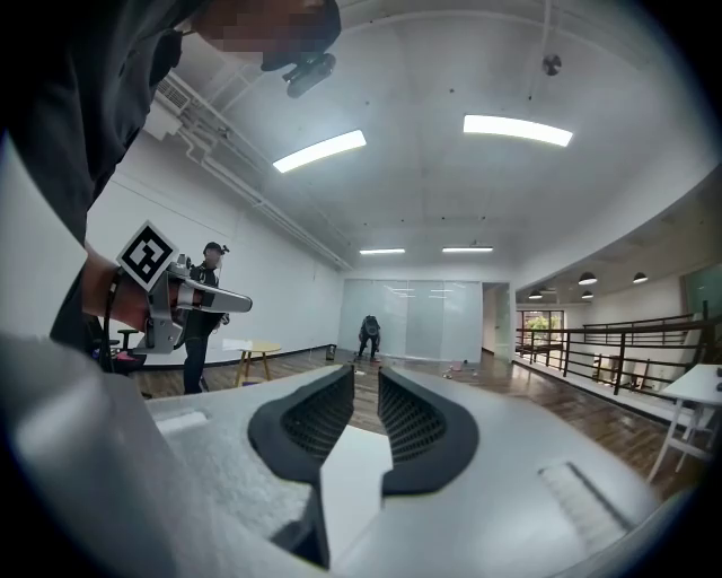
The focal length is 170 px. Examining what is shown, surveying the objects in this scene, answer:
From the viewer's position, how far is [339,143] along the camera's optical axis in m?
1.38

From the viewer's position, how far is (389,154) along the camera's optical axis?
2292 millimetres

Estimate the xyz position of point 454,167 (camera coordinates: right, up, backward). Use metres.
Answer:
(1.446, 2.003, -2.362)

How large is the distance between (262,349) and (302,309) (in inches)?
105.65

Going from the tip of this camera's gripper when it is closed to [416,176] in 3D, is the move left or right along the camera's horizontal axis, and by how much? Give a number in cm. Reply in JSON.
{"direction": "right", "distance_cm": 88.4}

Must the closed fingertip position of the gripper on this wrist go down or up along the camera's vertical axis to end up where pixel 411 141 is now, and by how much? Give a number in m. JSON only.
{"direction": "up", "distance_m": 2.175}

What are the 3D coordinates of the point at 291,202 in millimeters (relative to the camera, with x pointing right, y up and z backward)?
(-1621, 1795, -3263)

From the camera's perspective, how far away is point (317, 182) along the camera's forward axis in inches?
117.39

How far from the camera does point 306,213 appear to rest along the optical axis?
3.70 m

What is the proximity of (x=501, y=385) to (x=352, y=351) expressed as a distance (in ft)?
12.18

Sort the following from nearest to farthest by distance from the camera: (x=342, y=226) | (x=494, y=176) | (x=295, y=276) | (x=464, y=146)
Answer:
(x=464, y=146), (x=494, y=176), (x=295, y=276), (x=342, y=226)

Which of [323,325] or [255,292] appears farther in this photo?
[323,325]

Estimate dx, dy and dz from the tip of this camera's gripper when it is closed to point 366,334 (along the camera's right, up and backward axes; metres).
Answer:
(-0.036, -1.160, -4.147)

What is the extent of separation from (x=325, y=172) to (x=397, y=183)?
1.35 m

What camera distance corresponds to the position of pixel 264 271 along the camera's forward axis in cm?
292.0

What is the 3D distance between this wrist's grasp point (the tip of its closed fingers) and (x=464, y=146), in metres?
3.16

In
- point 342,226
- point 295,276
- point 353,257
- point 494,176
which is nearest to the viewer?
point 494,176

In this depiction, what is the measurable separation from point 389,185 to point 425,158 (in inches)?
34.47

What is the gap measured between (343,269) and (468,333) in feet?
13.88

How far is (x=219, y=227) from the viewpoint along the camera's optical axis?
2.04 m

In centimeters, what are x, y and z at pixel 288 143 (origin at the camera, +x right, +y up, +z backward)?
(-121.8, 219.1, -203.8)

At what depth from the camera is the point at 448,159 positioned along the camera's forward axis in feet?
7.34

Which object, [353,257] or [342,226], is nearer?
[342,226]

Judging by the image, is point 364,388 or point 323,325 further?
point 323,325

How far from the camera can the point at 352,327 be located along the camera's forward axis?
16.772 feet

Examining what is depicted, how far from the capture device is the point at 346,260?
5465 millimetres

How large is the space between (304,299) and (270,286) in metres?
1.04
